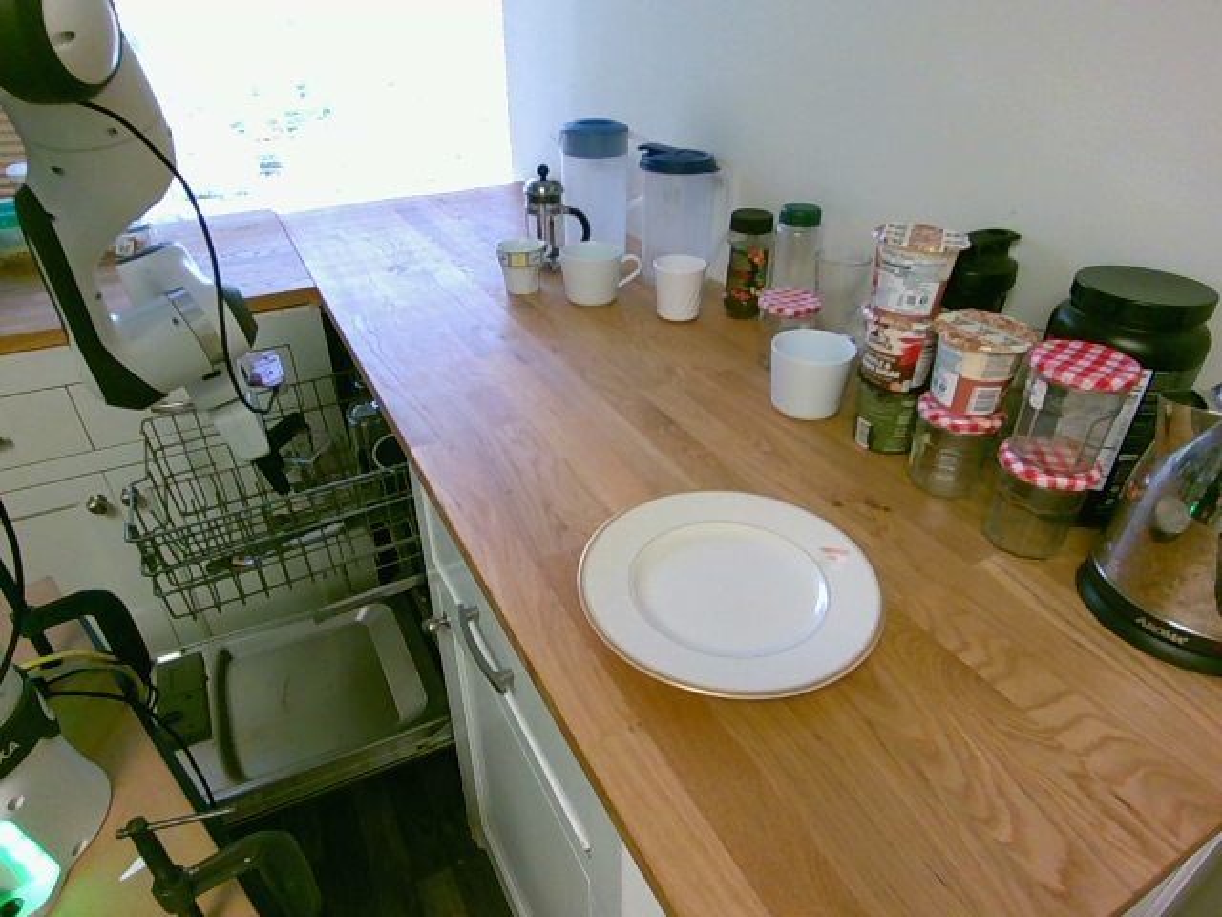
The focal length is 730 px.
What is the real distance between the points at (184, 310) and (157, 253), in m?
0.10
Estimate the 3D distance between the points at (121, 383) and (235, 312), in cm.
13.5
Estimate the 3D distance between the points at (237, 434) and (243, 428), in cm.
1.0
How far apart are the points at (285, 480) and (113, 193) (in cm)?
47.2
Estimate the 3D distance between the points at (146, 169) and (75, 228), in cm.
8.2
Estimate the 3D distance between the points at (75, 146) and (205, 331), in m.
0.23
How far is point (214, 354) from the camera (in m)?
0.81
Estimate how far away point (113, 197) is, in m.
0.64
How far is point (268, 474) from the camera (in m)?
1.01
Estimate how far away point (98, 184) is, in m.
0.62
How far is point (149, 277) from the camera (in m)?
0.82
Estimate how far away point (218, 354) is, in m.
0.81
